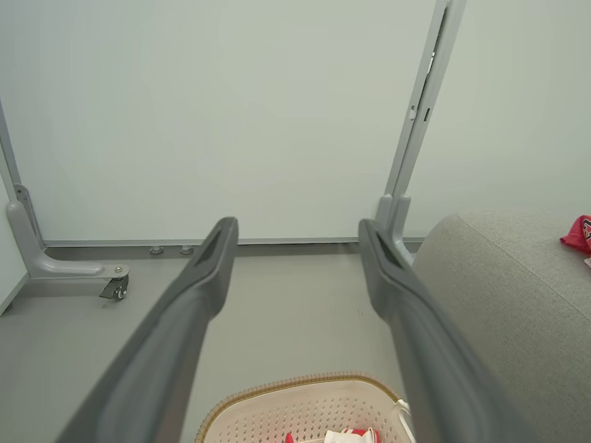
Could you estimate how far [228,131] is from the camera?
731 mm

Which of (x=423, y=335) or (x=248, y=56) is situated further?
(x=248, y=56)

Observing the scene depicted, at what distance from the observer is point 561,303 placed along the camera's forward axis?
0.426 meters

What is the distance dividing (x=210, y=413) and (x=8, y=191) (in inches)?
23.57

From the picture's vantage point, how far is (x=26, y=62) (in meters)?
0.562

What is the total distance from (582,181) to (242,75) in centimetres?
127.5

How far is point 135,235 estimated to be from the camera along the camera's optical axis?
0.814m

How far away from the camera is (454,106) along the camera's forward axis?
83.3 cm

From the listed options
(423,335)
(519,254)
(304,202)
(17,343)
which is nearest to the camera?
(423,335)

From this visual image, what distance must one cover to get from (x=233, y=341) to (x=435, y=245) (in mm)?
495

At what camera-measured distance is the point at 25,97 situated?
23.32 inches

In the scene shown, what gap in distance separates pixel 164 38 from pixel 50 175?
42.1cm

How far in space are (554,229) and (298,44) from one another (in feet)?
2.109

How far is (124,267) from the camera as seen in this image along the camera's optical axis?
729mm

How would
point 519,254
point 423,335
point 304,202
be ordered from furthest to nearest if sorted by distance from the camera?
point 304,202
point 519,254
point 423,335

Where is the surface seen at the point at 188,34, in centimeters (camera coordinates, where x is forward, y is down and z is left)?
(60.9, -39.5, 22.5)

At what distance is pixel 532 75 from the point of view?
0.837m

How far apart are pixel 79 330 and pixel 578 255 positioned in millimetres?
972

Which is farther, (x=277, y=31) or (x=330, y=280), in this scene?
(x=330, y=280)

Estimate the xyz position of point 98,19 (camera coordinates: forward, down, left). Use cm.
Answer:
(55.8, -40.3, 39.1)

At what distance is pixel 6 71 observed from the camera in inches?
22.08

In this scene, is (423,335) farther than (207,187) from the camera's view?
No

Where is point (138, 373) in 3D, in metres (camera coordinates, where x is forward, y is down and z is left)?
(0.057, 0.029, 0.030)
